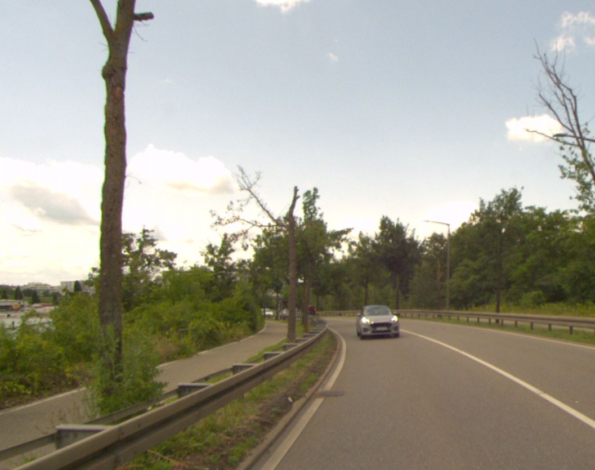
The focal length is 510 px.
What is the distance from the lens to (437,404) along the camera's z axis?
8750 millimetres

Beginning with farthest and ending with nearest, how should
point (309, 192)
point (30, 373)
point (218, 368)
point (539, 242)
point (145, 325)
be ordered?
1. point (539, 242)
2. point (309, 192)
3. point (145, 325)
4. point (218, 368)
5. point (30, 373)

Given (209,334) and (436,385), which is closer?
(436,385)

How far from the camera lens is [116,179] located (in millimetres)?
5360

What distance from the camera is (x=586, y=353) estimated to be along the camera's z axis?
1486 cm

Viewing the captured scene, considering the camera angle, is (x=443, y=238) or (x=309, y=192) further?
(x=443, y=238)

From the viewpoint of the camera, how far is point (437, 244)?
228 ft

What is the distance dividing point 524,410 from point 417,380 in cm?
413

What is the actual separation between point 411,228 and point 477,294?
461 inches

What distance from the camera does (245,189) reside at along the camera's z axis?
18.4 meters

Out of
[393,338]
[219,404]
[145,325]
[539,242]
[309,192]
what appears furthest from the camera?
[539,242]

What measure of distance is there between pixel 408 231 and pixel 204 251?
868 inches

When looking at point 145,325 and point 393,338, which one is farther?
point 393,338

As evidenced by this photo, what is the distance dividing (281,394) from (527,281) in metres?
45.1

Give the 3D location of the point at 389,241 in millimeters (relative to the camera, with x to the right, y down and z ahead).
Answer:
(9741, 636, 51739)

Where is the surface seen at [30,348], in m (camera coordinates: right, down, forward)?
(-4.65, 2.14, 10.47)

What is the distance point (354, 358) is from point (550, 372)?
622cm

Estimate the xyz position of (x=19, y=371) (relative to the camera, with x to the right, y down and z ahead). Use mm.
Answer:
(-4327, 2290, 9350)

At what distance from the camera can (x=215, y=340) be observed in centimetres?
1975

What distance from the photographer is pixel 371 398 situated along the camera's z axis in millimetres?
8950

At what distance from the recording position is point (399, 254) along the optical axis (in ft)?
163

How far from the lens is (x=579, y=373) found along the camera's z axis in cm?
1142

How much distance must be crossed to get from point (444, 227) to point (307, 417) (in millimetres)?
41021
